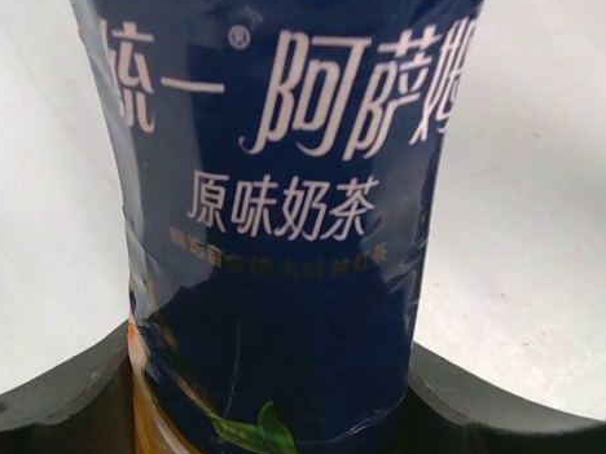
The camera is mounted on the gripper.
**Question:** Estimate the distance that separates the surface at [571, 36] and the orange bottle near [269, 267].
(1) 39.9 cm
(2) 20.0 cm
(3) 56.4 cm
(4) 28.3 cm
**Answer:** 1

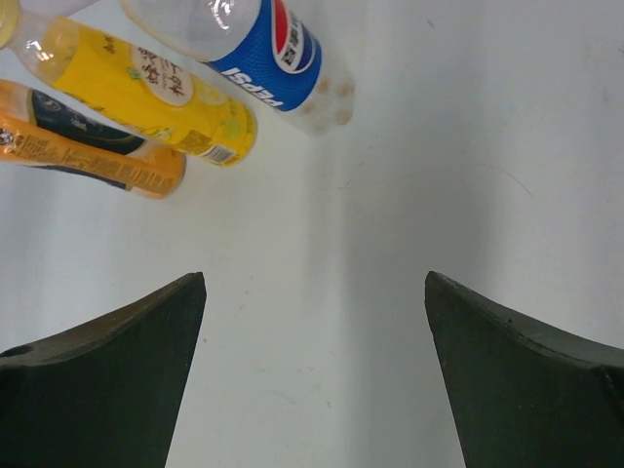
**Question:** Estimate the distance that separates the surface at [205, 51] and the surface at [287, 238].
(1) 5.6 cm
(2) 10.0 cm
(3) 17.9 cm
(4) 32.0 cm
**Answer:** 3

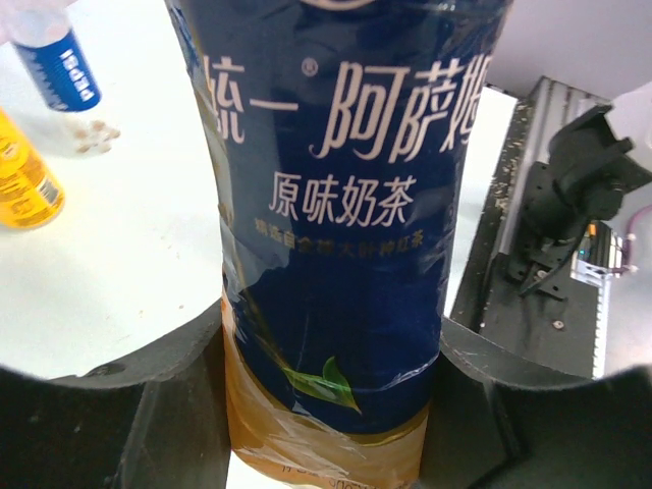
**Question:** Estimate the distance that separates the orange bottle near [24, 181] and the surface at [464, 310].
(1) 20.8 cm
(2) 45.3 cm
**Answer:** 2

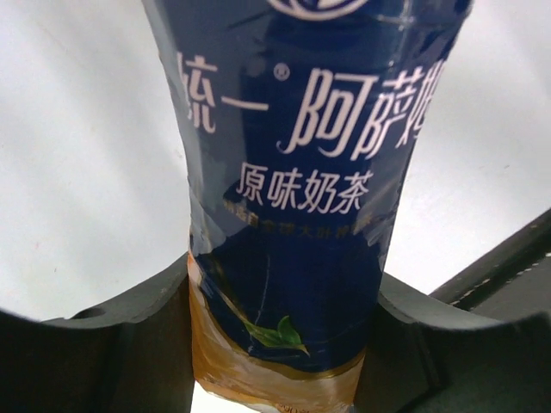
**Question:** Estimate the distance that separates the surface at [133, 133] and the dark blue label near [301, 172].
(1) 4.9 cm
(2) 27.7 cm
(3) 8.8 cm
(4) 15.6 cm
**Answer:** 2

